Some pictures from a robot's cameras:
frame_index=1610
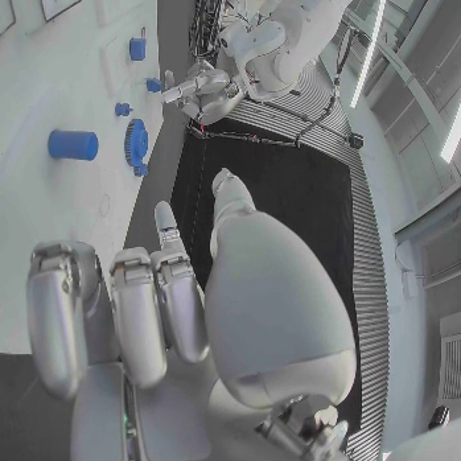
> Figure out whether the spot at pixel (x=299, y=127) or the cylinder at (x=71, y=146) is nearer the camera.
The cylinder at (x=71, y=146).
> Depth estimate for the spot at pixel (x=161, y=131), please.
39.2 cm.
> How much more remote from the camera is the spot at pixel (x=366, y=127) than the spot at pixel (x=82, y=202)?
193.4 cm.
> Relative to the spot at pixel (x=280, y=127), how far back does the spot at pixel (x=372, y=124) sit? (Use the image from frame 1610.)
104.1 cm.
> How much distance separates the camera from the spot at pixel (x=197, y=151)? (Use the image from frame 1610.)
101.1 cm.
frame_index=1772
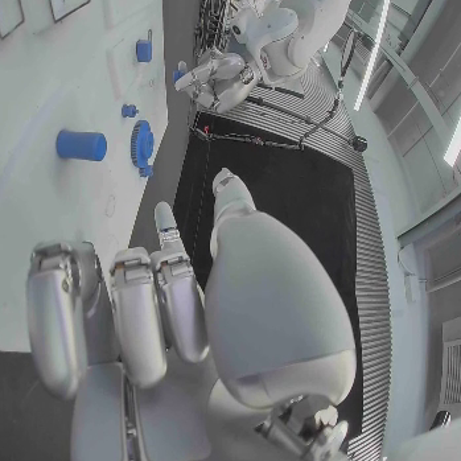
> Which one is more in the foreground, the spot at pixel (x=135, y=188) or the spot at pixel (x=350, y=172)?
The spot at pixel (x=135, y=188).
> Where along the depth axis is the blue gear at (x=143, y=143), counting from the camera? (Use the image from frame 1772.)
23.8 cm.
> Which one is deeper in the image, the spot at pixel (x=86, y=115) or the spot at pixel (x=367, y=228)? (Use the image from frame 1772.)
The spot at pixel (x=367, y=228).
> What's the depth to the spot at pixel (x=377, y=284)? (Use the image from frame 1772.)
115.7 cm.
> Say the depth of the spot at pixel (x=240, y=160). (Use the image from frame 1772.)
107.1 cm.
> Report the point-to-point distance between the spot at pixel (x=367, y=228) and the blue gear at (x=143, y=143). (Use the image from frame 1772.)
168.4 cm.
